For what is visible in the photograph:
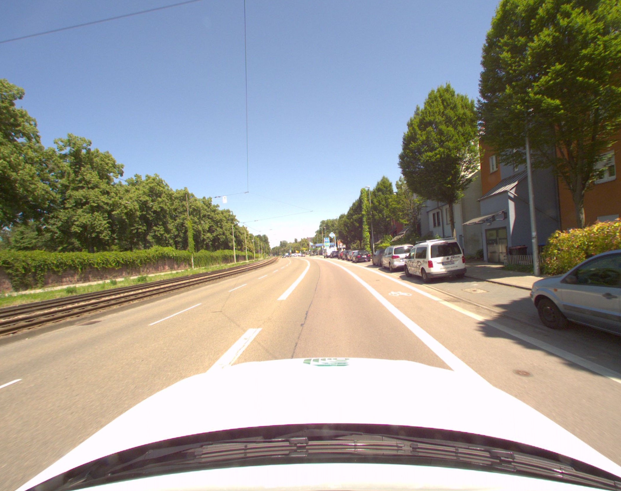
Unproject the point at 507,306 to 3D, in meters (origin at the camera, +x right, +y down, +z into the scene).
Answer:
(5.08, 1.54, 7.07)

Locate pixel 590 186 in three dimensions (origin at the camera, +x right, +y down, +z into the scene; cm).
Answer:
(1062, -221, 1036)

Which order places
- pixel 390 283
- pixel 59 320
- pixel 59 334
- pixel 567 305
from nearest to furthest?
pixel 567 305, pixel 59 334, pixel 59 320, pixel 390 283

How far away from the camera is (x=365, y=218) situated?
159 ft

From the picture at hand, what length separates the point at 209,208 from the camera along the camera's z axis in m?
68.8

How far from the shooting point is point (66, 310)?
12.4 m

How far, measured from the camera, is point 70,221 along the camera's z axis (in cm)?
3090

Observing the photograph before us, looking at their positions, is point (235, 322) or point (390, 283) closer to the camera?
point (235, 322)

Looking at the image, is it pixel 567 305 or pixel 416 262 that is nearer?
pixel 567 305

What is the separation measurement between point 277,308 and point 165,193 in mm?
44131

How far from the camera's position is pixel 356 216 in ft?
162

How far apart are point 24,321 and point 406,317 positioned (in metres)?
12.1

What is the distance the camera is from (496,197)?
1588 cm

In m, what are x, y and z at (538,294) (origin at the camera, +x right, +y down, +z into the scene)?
(4.63, 0.98, 5.56)

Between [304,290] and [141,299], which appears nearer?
[304,290]

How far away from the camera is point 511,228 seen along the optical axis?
14.7 metres

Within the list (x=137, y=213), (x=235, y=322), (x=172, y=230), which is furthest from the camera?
(x=172, y=230)

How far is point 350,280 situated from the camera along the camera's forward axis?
14404 mm

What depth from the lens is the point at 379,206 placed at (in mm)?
38744

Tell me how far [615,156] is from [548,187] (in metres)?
3.22

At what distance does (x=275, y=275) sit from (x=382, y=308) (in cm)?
1546

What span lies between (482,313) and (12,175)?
32.4m

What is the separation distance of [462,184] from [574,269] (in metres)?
16.1
